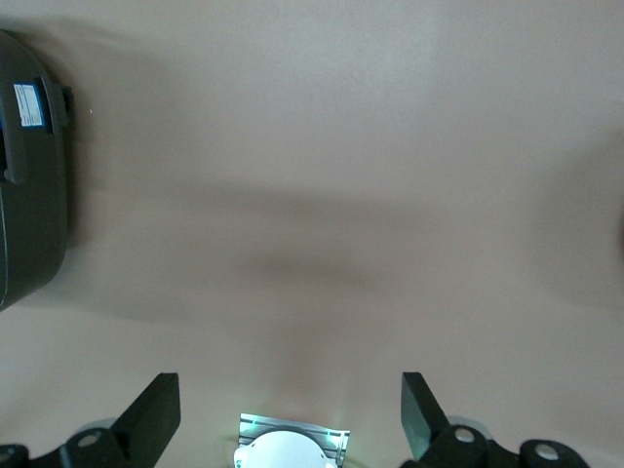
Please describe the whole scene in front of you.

I see a mostly bare, pale beige surface with soft shadows across it. A dark, rounded object with a white and blue label is partly in view on the left. Black gripper parts reach in from the bottom corners, with a shiny silver and white item between them at the bottom edge.

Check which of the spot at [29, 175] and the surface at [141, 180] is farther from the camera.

the surface at [141, 180]

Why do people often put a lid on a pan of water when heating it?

A lid keeps heat and steam in, so the water boils sooner.

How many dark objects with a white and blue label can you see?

Just one.

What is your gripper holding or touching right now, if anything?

Nothing that I can see.

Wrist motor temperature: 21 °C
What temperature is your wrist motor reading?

21 °C.

